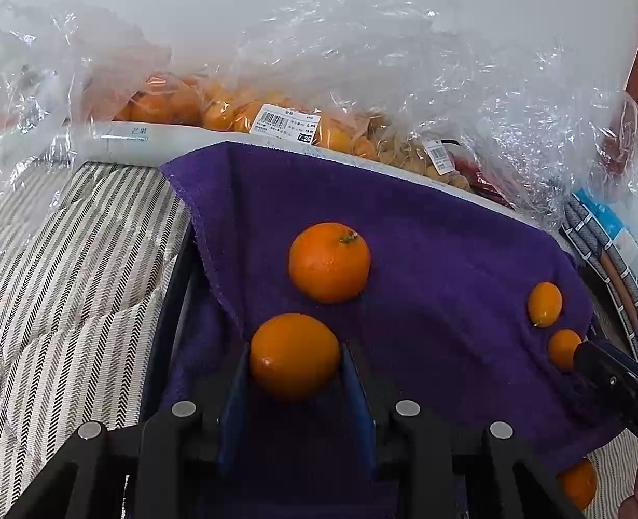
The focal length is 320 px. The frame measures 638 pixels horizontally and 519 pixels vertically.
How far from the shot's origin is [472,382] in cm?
15.9

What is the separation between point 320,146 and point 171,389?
0.743 feet

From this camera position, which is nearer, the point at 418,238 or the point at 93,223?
the point at 93,223

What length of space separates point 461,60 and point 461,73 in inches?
0.70

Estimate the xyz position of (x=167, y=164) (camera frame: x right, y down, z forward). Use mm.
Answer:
(-89, -57, 169)

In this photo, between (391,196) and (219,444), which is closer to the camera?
(219,444)

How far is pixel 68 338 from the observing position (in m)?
0.11

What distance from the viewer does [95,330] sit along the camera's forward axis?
0.12m

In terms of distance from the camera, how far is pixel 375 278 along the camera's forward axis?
0.19 meters

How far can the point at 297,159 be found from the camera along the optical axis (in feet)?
0.68

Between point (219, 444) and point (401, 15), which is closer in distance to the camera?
point (219, 444)

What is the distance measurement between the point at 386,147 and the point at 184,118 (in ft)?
0.64

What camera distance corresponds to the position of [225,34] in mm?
262

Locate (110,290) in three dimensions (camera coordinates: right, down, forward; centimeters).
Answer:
(-10.8, 1.6, 14.0)

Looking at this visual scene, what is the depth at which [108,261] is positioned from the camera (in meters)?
0.15

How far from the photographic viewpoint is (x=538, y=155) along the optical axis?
280mm

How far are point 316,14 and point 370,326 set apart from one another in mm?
302

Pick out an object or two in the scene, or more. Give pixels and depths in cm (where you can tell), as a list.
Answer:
- orange (295, 356): 10.2 cm
- striped bedding (15, 322)
- purple towel (429, 239): 23.5 cm
